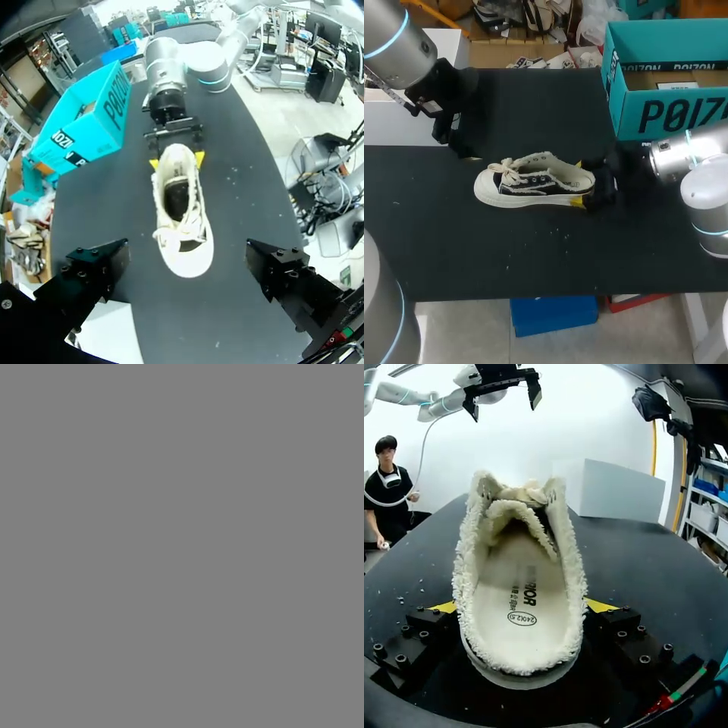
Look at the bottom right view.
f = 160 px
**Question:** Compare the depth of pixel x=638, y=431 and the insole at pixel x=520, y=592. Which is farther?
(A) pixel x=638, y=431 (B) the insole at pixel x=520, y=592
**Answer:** A

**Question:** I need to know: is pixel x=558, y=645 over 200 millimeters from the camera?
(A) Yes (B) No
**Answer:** B

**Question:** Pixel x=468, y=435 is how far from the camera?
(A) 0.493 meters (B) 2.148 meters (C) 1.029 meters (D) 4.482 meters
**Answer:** C

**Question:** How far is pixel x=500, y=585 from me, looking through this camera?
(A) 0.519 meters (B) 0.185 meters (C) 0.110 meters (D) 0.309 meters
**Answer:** C

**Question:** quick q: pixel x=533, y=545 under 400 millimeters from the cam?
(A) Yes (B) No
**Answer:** A

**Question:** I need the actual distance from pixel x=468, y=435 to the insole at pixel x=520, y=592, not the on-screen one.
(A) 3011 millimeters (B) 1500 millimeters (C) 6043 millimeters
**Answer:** B

